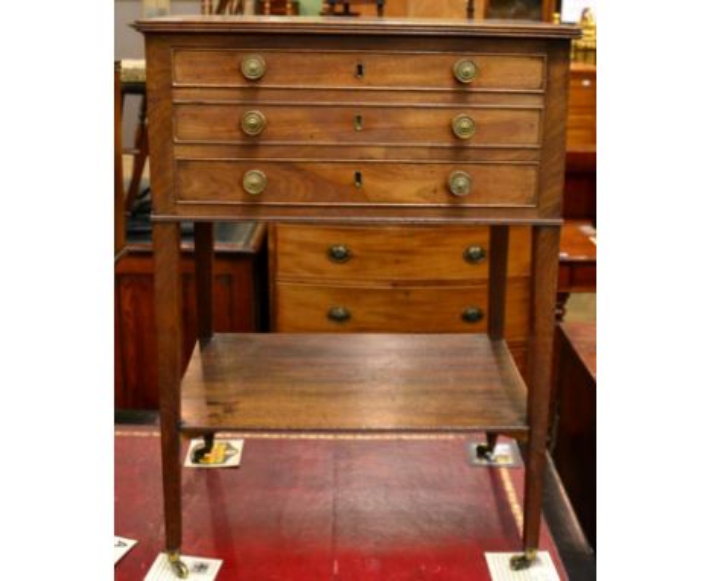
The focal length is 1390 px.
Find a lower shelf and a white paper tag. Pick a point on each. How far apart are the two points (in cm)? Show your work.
Lower shelf: at (352, 385), depth ≈ 198.6 cm
White paper tag: at (216, 455), depth ≈ 216.4 cm
Difference across the image ≈ 24.3 cm
Depth difference = 216.4 - 198.6 = 17.8 cm
Total distance = √(difference across the image² + depth difference²) = √(24.3² + 17.8²) = 30.1 cm
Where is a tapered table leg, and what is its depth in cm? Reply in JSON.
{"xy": [169, 376], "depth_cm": 182.6}
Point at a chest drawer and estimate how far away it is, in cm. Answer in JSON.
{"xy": [356, 70], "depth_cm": 171.7}
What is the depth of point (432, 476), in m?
2.118
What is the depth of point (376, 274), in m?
2.724
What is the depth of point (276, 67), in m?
1.716
